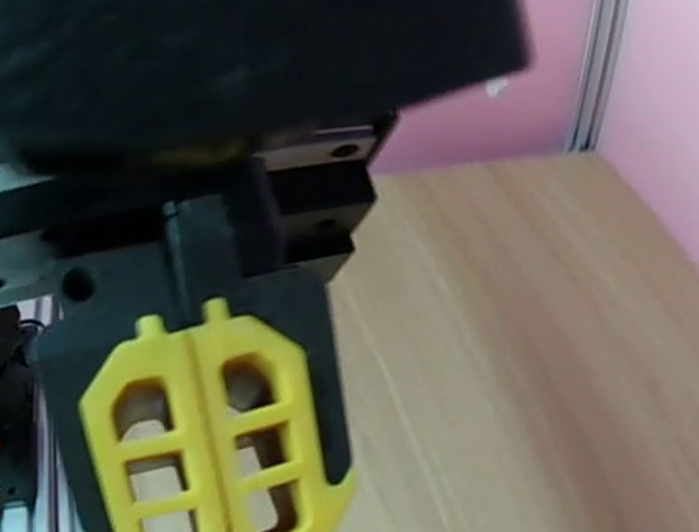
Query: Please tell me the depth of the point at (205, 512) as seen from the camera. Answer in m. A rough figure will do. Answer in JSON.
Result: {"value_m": 0.10}
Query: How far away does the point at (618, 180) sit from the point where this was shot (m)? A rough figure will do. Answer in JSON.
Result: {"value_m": 0.84}
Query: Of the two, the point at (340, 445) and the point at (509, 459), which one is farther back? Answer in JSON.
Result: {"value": "point at (509, 459)"}
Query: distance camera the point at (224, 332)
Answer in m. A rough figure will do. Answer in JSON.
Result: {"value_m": 0.11}
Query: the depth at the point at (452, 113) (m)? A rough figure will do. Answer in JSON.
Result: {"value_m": 0.87}
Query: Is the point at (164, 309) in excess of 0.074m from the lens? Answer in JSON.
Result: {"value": true}
